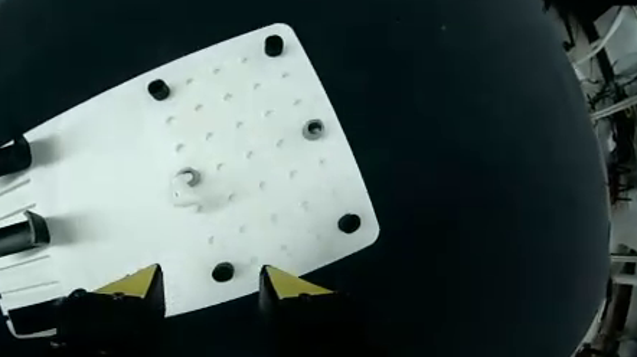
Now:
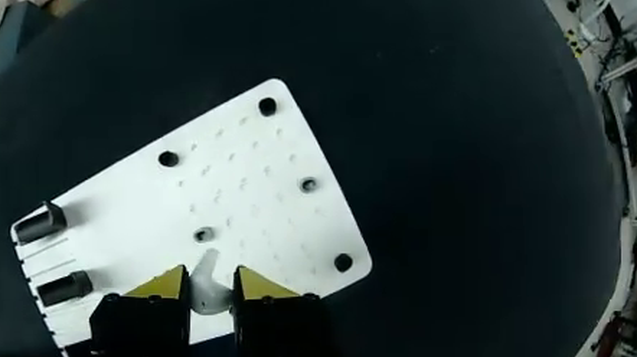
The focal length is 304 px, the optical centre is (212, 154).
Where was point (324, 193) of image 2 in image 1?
[330, 143]
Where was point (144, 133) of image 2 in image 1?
[135, 65]
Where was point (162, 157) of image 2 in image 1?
[152, 87]
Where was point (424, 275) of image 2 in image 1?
[430, 253]
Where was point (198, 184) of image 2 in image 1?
[189, 122]
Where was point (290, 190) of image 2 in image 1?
[292, 137]
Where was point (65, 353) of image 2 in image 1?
[9, 321]
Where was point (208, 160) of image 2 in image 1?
[203, 96]
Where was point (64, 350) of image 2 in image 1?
[8, 317]
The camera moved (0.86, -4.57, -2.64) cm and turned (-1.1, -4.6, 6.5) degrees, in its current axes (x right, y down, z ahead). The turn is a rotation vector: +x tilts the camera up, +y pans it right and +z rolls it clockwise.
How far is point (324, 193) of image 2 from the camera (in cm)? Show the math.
Same point in image 1: (330, 143)
Lens distortion: too large to triangulate
Estimated depth ≈ 19.8 cm
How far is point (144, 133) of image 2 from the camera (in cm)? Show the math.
Same point in image 1: (135, 65)
Lens distortion: small
Corrected for the turn = (135, 65) rotated by (1.1, 4.6, -6.5) degrees = (150, 68)
Shift in y = 68 - 133 = -65 px
Pixels from centre = 68 - 154 = -86 px
Depth = (focal length · move down - pixels from centre · move ahead) / shift = (304 · (-4.57) - (-86) · (-2.64)) / (-65) = (-1389.28 - 227.04) / (-65) = -1616.32 / (-65) = 24.9 cm
